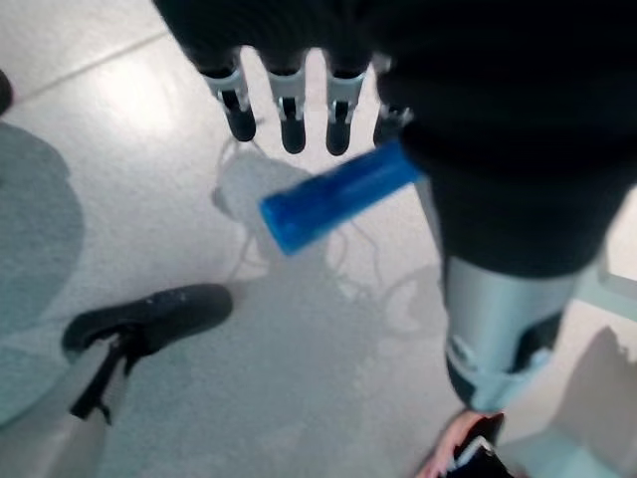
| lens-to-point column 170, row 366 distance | 0.464 m |
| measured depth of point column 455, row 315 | 0.090 m |
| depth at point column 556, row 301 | 0.074 m |
